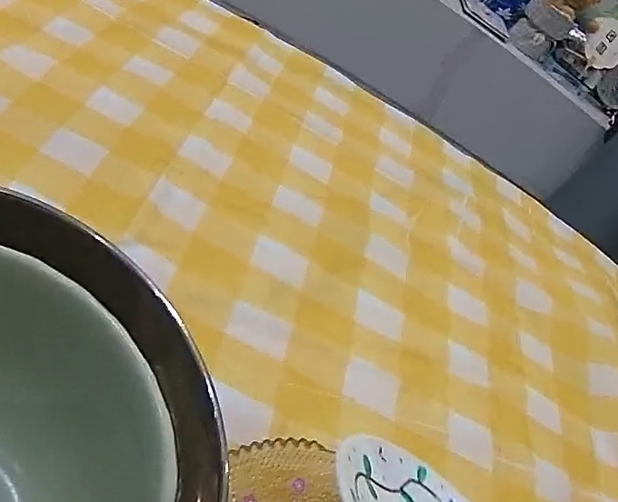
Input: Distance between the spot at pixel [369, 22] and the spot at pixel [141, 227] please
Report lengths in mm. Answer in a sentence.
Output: The distance separating the spot at pixel [369, 22] and the spot at pixel [141, 227] is roughly 1454mm.
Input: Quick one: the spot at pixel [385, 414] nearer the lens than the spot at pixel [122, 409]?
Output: no
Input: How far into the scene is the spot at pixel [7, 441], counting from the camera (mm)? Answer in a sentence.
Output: Looking through the camera, the spot at pixel [7, 441] is about 153mm away.
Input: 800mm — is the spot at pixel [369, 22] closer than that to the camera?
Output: no
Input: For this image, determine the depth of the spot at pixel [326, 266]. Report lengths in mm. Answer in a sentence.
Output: The camera's distance to the spot at pixel [326, 266] comes out to 379mm.
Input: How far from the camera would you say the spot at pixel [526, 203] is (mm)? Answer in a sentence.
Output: The camera is separated from the spot at pixel [526, 203] by 622mm.
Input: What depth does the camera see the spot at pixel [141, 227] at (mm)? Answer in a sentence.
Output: The spot at pixel [141, 227] lies at roughly 320mm from the camera.
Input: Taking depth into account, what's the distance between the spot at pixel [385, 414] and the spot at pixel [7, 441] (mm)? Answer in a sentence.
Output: In the real scene, the spot at pixel [385, 414] and the spot at pixel [7, 441] are separated by 206mm, point to point.
